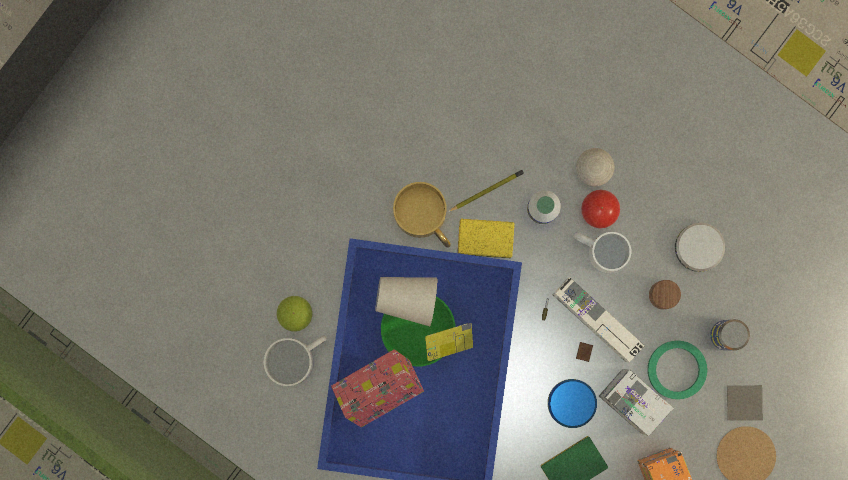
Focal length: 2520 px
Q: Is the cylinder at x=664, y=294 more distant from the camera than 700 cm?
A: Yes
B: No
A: B
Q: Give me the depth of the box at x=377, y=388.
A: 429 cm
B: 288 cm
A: A
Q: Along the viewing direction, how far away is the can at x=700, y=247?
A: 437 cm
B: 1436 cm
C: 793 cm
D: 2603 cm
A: A
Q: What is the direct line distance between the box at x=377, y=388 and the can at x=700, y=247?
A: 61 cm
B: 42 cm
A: A
